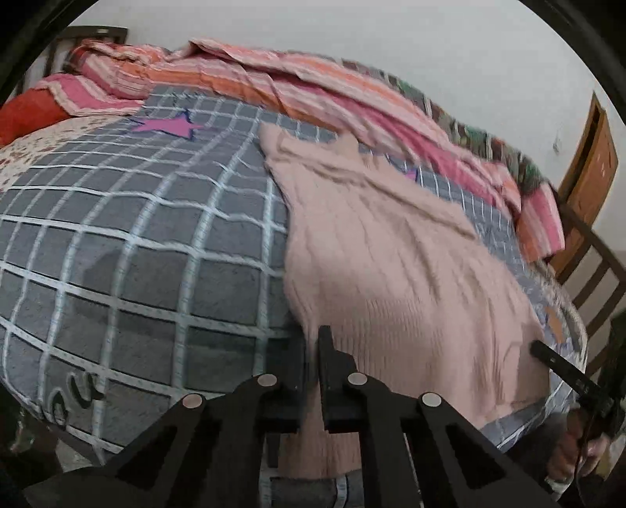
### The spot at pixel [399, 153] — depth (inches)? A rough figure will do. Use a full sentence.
Looking through the camera, the spot at pixel [399, 153] is about 19 inches away.

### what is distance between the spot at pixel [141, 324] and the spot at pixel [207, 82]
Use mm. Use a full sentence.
The real-world distance between the spot at pixel [141, 324] and the spot at pixel [207, 82] is approximately 547 millimetres.

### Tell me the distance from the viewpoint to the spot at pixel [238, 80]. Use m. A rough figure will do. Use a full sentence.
The range from the camera to the spot at pixel [238, 80] is 0.39 metres.

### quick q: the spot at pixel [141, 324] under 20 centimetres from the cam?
Yes

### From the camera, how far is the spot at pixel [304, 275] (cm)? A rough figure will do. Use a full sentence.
Measured from the camera, the spot at pixel [304, 275] is 14 centimetres away.

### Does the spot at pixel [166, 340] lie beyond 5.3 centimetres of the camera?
Yes

